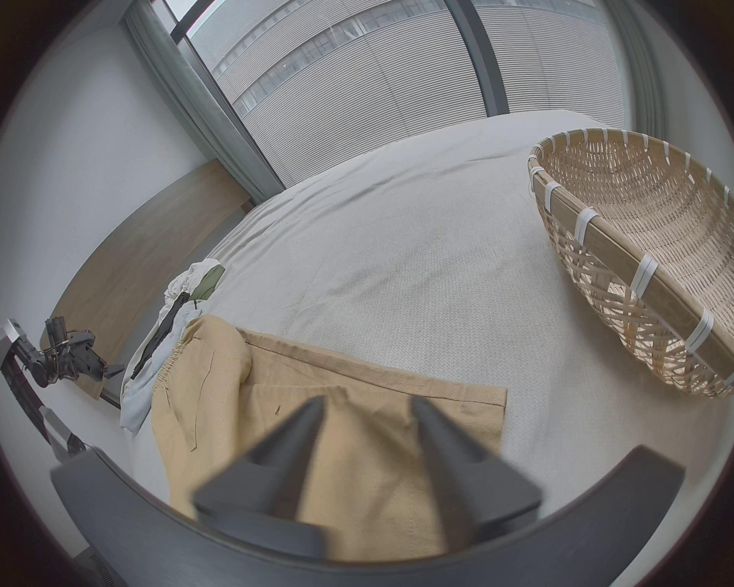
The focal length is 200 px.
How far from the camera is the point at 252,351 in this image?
0.206 metres

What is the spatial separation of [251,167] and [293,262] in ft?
3.850

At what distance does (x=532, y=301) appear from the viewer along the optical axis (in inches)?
4.44

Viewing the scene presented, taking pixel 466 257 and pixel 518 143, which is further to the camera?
pixel 518 143

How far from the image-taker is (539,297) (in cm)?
11.2

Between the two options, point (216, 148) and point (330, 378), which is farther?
point (216, 148)

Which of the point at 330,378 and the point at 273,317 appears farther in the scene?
the point at 273,317

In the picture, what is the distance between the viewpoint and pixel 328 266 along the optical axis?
0.261 metres

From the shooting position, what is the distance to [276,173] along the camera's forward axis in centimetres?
114.7

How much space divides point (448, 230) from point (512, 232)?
68 millimetres

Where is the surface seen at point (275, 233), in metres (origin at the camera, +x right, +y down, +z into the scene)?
(-0.242, -0.165, 0.492)

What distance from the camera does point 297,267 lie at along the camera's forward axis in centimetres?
30.2

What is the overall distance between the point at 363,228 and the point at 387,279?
129mm

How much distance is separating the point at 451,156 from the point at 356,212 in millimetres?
256

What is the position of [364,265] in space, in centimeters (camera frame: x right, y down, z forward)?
(-0.2, -3.4, 22.7)

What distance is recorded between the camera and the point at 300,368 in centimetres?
16.5

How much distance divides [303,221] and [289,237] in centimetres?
6.1

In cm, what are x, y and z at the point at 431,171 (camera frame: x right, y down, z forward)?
(12.7, -23.7, 33.3)

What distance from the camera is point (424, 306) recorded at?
6.09 inches

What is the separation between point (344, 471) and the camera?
86 millimetres

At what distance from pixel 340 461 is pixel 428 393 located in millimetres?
78

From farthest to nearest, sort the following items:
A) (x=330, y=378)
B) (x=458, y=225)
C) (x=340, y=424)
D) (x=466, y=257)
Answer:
(x=458, y=225) > (x=466, y=257) > (x=330, y=378) > (x=340, y=424)

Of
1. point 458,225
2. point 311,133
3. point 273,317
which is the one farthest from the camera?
point 311,133
